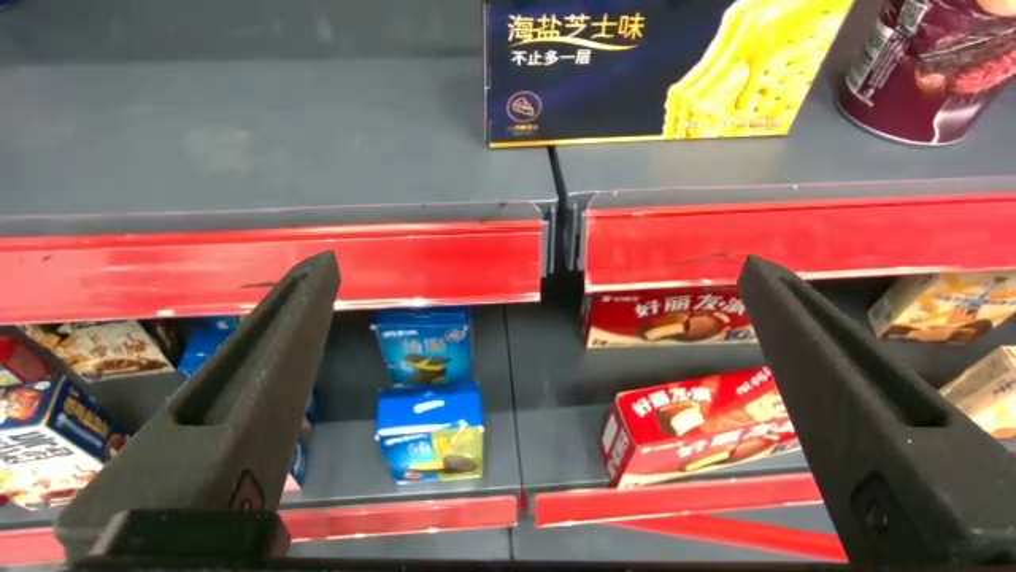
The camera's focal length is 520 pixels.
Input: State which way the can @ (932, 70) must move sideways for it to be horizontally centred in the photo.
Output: left
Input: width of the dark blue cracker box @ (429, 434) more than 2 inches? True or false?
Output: true
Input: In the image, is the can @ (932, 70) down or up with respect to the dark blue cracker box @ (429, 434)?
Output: up
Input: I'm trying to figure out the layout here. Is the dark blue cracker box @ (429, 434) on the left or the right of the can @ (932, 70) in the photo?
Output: left
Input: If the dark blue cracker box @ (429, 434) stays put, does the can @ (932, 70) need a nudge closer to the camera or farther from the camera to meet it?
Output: farther
